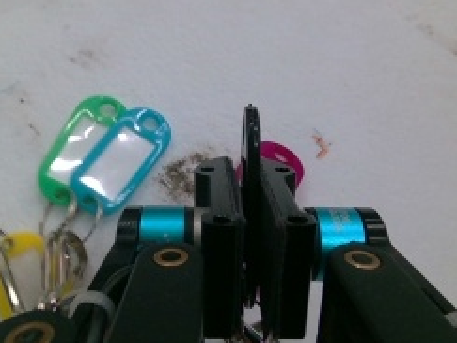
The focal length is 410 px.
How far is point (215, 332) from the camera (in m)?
0.084
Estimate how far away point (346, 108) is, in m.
0.174
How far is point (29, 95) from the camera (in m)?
0.168
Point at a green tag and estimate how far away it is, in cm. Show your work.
Location: (96, 112)
Edge pixels: (46, 196), (107, 96)
Size in pixels = √((107 - 46)² + (196 - 96)²) = 117 px
True size ≈ 4.6 cm
Depth = focal length · true size / size in pixels = 410 · 4.6 / 117 = 16.1 cm
